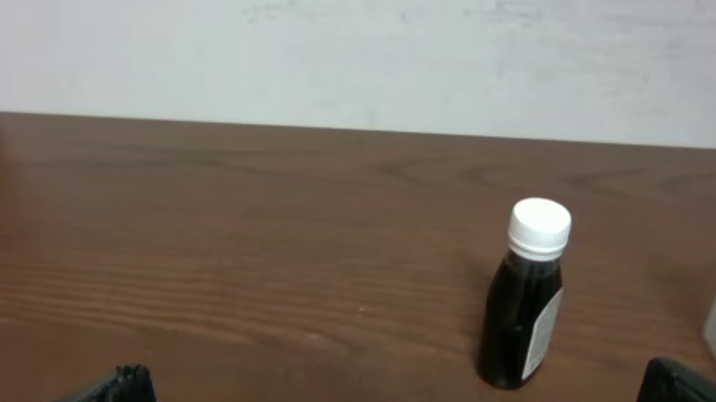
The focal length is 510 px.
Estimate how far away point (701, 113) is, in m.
0.560
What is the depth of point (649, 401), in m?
0.092
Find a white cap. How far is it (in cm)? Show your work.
Location: (540, 219)
Endpoints: (531, 259), (546, 200)
Size in the image = √((546 − 531)² + (259 − 200)²) = 61 px
Real size ≈ 3.2 cm
Distance = focal length × real size / size in the image = 510 × 3.2 / 61 = 26.8 cm
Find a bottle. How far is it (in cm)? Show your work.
Location: (526, 289)
Endpoints: (492, 285), (560, 304)
Size in the image = √((560 − 492)² + (304 − 285)²) = 71 px
Real size ≈ 3.8 cm
Distance = focal length × real size / size in the image = 510 × 3.8 / 71 = 27.3 cm
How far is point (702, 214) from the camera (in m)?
0.469
